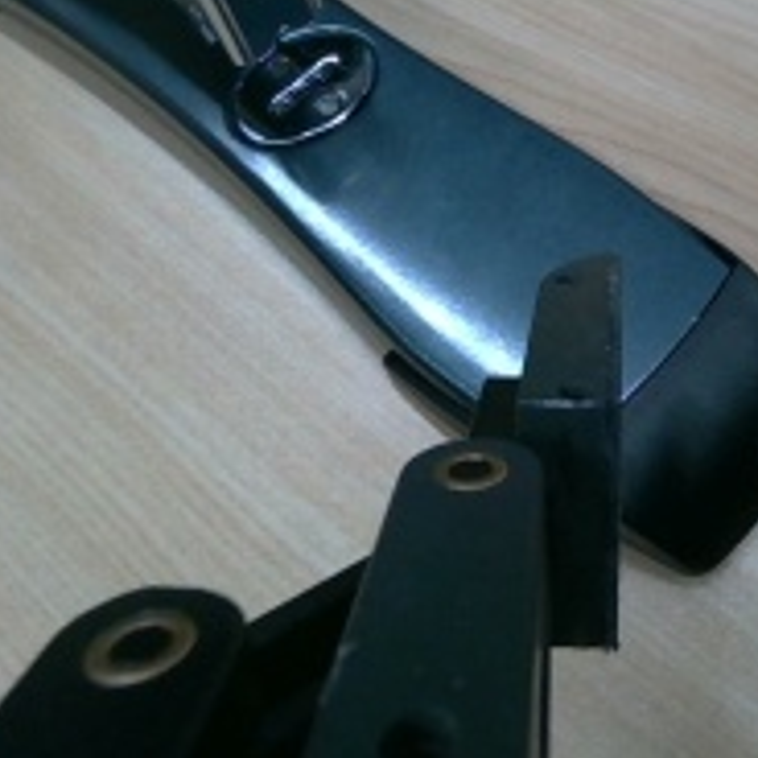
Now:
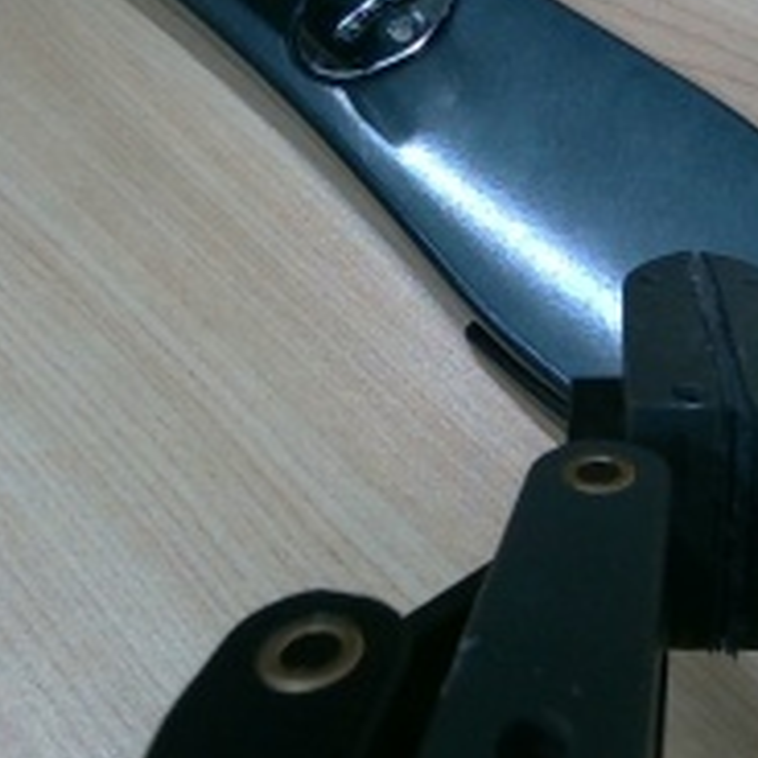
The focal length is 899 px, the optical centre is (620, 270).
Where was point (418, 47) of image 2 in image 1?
[341, 119]
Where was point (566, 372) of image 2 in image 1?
[474, 389]
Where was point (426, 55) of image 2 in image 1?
[348, 125]
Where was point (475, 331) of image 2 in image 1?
[393, 358]
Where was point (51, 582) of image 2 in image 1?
[2, 596]
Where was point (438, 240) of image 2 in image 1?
[360, 279]
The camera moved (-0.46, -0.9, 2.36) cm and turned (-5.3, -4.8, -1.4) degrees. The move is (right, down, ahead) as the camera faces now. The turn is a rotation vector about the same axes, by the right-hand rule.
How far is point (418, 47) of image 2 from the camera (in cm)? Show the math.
In image 1: (341, 119)
Lens distortion: small
With the camera's turn undone = (341, 119) rotated by (5.3, 4.8, 1.4) degrees = (422, 30)
Shift in y = 30 - 47 = -17 px
Pixels from centre = 30 - 270 = -240 px
Depth = (focal length · move down - pixels from centre · move ahead) / shift = (899 · (-0.9) - (-240) · 2.36) / (-17) = (-809.1 - (-566.4)) / (-17) = -242.7 / (-17) = 14.3 cm
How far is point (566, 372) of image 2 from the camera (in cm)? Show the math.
In image 1: (474, 389)
Lens distortion: small
With the camera's turn undone = (474, 389) rotated by (5.3, 4.8, 1.4) degrees = (550, 302)
Shift in y = 302 - 372 = -70 px
Pixels from centre = 302 - 270 = 32 px
Depth = (focal length · move down - pixels from centre · move ahead) / shift = (899 · (-0.9) - 32 · 2.36) / (-70) = (-809.1 - 75.52) / (-70) = -884.62 / (-70) = 12.6 cm
